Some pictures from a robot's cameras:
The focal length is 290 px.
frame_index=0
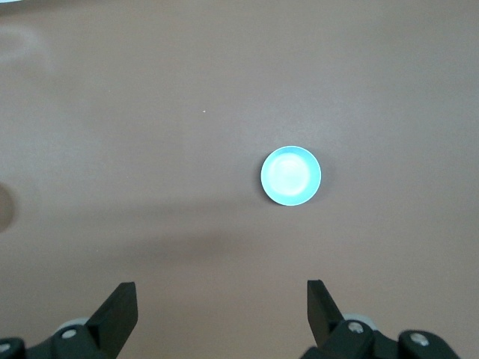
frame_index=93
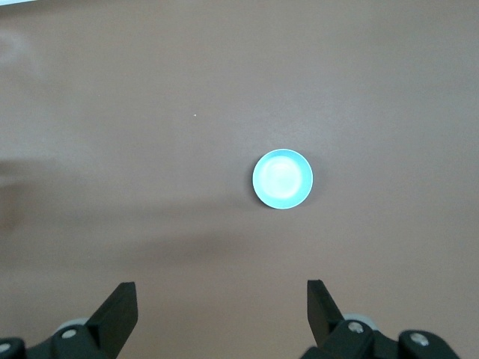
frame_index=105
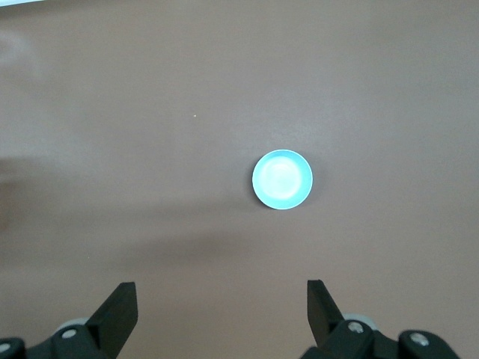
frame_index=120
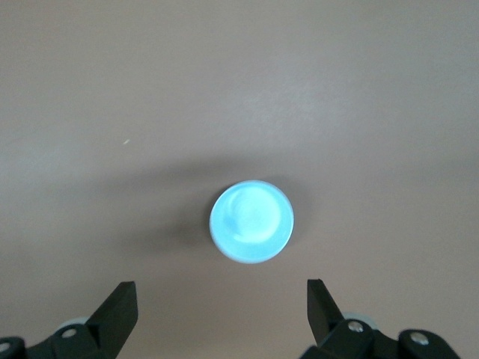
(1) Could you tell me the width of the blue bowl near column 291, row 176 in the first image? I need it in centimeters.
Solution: 12.7 cm.
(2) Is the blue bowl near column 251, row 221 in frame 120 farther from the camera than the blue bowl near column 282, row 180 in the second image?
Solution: No.
